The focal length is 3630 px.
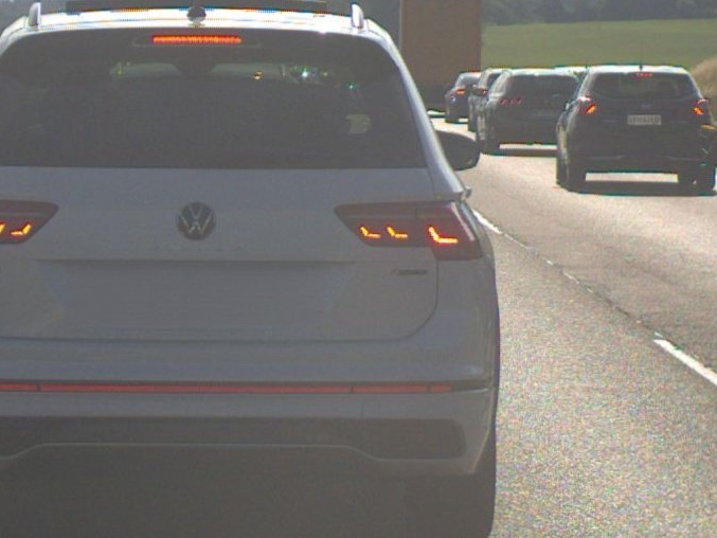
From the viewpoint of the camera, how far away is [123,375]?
10.1m

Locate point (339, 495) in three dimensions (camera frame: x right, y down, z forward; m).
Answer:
(-0.05, 0.62, 10.12)

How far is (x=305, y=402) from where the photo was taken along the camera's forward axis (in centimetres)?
1019

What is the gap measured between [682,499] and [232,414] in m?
2.86

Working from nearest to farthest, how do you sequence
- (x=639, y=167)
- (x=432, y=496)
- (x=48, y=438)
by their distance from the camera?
1. (x=48, y=438)
2. (x=432, y=496)
3. (x=639, y=167)

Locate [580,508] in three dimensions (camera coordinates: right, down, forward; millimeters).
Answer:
(749, 801, 12297)

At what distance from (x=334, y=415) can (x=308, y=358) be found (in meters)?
0.20

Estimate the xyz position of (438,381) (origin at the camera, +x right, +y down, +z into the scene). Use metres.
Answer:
(0.22, 0.31, 10.15)

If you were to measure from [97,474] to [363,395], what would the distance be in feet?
2.53

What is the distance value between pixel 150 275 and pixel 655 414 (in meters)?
5.74

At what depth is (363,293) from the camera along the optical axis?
33.4 feet

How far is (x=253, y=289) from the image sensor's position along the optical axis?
1017 cm

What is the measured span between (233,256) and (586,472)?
11.4ft

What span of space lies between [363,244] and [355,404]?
17.5 inches

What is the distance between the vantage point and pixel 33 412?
10.3 meters

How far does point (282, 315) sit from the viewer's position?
400 inches

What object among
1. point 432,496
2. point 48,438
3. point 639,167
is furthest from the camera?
point 639,167

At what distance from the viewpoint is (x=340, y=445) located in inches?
397

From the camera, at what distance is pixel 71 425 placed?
1003cm

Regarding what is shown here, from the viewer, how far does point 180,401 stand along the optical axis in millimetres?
10240

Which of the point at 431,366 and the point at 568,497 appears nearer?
the point at 431,366

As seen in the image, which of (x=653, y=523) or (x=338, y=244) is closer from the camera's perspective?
(x=338, y=244)

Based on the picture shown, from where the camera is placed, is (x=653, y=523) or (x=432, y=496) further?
(x=653, y=523)
